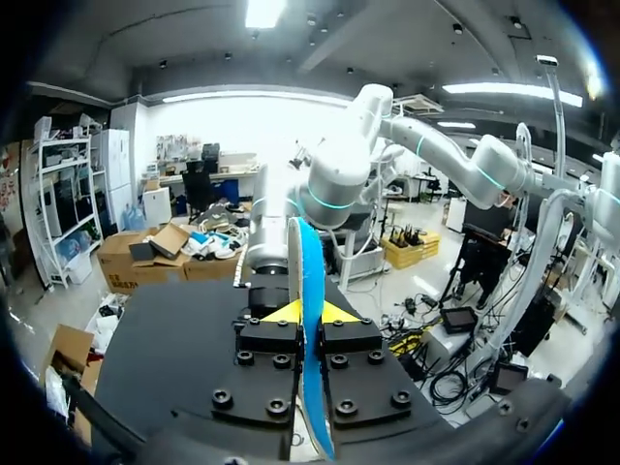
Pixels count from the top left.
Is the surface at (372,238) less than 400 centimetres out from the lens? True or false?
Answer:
true
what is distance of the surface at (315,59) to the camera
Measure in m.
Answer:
roughly 2.813 metres
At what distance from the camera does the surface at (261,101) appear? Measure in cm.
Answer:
roughly 394.0 centimetres
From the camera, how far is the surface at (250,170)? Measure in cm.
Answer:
roughly 420.4 centimetres
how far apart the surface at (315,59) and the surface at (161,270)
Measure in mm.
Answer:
roughly 3920 millimetres
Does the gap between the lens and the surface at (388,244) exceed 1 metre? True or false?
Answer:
true
